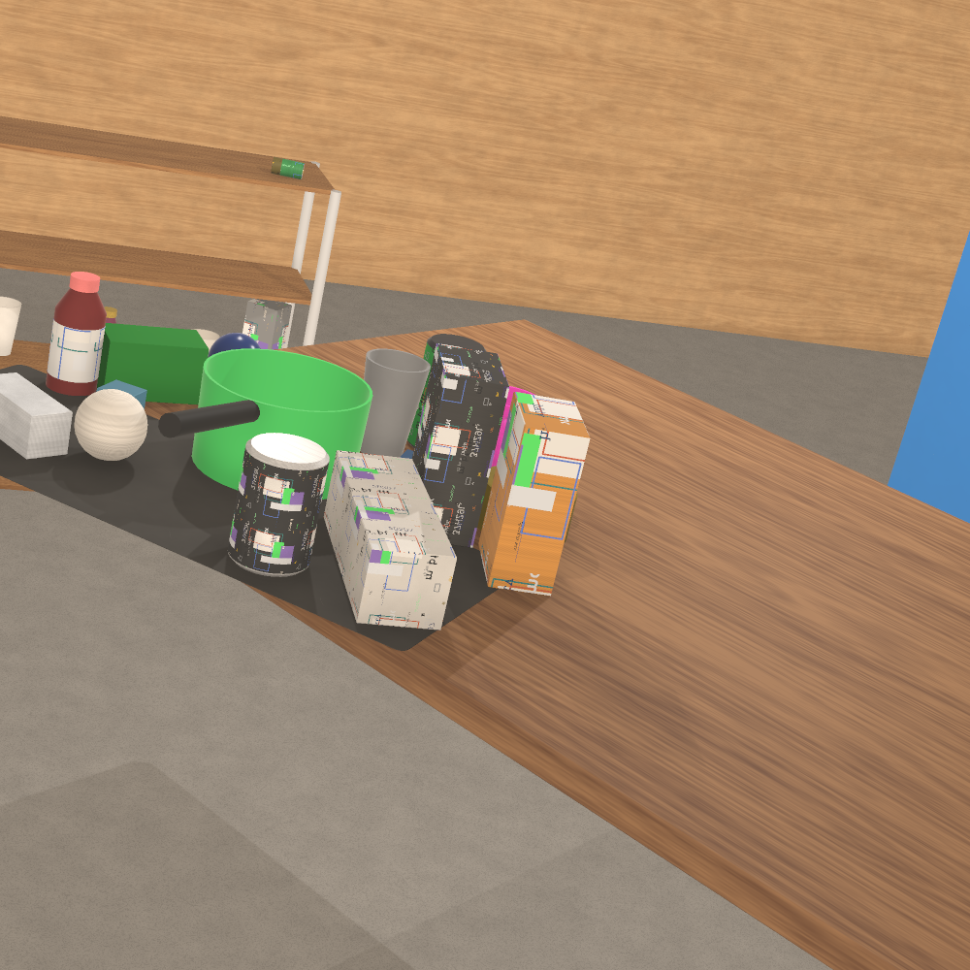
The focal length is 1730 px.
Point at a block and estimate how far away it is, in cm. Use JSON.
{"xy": [32, 419], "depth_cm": 162.9}
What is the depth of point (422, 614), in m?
1.485
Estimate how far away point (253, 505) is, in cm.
149.9
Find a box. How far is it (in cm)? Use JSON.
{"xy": [388, 541], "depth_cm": 146.9}
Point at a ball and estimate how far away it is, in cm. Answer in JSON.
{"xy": [111, 425], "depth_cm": 164.0}
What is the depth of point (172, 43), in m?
4.875
